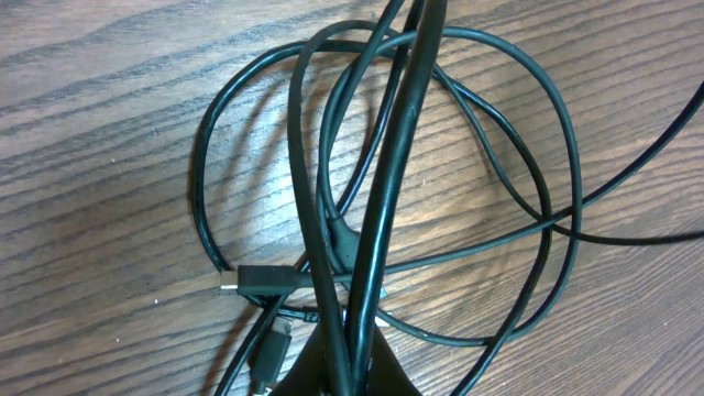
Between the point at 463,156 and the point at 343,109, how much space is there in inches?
3.00

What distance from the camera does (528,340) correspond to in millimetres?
218

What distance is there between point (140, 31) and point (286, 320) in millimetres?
135

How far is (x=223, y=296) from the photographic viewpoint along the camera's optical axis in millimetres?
154

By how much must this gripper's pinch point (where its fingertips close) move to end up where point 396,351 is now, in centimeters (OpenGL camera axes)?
(2.4, -4.6, -9.0)

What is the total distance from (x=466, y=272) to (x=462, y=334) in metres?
0.035

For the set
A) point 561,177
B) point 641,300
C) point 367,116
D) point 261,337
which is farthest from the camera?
point 641,300

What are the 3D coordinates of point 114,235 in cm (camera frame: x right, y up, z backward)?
(-9.3, -1.5, -13.9)

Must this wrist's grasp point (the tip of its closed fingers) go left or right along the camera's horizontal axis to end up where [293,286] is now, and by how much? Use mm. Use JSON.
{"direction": "left", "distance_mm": 25}

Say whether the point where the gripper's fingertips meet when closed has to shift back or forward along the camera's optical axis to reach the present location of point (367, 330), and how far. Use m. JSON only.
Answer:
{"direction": "back", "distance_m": 0.027}

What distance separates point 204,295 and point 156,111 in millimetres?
78

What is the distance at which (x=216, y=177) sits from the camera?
15.2 centimetres

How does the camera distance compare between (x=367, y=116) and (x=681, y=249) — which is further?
(x=681, y=249)

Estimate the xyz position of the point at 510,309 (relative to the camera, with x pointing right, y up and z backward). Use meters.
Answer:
(0.094, -0.066, -0.212)

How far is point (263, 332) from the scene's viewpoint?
0.511 ft

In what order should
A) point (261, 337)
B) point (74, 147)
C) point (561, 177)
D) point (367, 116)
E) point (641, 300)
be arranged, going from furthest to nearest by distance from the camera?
point (641, 300) > point (561, 177) > point (367, 116) > point (261, 337) > point (74, 147)

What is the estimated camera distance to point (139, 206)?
142mm

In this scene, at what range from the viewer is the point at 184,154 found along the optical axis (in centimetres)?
14.8

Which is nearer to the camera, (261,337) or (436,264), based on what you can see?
(261,337)

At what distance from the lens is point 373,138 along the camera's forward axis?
177 mm

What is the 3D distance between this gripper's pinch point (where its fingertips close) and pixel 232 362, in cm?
8.0

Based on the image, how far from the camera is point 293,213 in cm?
16.4

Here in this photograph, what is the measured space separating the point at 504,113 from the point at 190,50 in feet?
0.550

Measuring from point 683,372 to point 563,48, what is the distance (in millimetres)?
267

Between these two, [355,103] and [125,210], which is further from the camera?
[355,103]

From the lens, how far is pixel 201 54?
0.149 m

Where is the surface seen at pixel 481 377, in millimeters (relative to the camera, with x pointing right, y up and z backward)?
(74, -104, -206)
